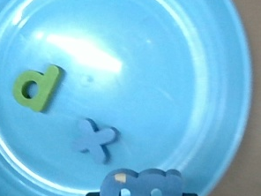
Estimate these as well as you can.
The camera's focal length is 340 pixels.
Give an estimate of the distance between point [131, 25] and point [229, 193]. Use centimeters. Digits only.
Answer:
12.8
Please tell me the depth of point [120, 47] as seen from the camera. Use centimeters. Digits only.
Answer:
22.4
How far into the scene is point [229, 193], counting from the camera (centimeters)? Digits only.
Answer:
22.2
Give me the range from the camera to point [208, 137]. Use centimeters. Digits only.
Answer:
21.0
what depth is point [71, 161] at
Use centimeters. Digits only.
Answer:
22.7
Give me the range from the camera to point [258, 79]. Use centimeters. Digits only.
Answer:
21.9
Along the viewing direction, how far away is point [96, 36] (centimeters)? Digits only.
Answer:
22.6
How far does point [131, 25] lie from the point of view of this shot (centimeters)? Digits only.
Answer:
22.3
